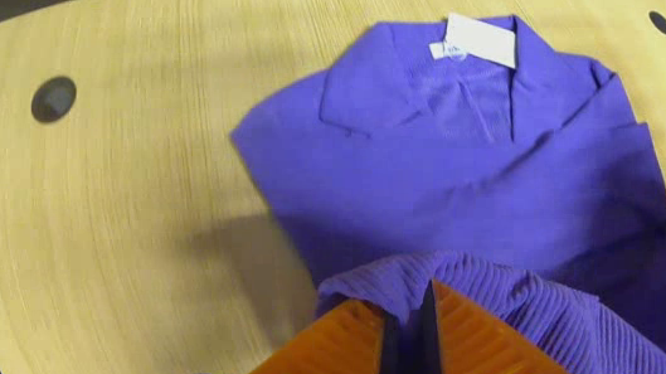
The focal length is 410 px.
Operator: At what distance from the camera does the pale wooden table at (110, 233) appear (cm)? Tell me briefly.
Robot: Around 31.3 centimeters.
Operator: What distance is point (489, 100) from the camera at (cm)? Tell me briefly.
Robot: 37.4 centimeters, roughly.
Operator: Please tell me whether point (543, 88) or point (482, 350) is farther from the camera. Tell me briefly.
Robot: point (543, 88)
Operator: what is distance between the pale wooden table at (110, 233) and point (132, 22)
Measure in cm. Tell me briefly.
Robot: It comes to 25.6 centimeters.
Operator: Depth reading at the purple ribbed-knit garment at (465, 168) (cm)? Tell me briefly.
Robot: It's 35.0 centimeters away.
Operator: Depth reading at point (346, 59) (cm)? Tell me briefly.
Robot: 37.9 centimeters, roughly.
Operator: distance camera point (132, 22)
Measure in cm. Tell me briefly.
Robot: About 37.6 centimeters.
